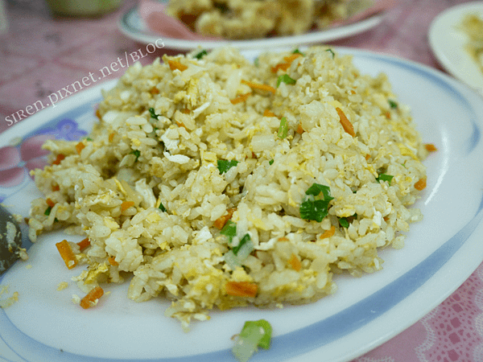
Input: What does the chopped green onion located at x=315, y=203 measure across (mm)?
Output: 12 mm
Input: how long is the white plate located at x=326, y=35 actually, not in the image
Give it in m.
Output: 0.229 m
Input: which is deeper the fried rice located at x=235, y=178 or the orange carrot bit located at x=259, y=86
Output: the orange carrot bit
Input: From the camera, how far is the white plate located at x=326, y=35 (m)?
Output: 0.438 m
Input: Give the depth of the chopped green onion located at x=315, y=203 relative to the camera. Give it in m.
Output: 0.229 m
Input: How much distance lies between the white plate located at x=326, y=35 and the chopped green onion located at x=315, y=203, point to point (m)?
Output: 0.254 m
